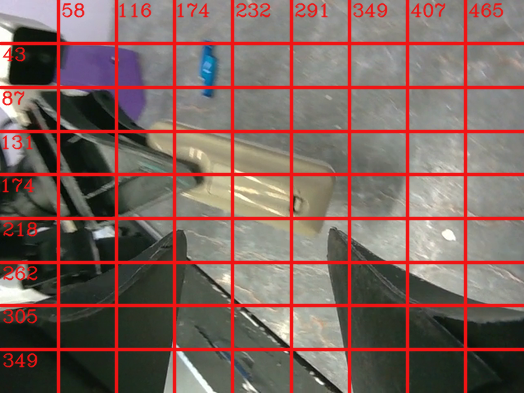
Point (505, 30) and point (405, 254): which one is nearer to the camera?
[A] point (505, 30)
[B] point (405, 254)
A
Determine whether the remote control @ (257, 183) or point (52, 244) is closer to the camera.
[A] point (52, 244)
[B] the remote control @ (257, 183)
B
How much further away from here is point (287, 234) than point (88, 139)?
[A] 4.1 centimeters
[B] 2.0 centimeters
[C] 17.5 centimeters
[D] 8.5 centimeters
D
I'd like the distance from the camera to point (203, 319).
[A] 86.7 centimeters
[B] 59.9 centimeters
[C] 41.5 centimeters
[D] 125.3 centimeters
C
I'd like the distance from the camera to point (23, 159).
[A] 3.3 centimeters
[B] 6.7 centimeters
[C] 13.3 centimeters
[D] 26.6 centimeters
D
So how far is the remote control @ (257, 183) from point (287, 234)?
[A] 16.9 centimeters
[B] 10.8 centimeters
B
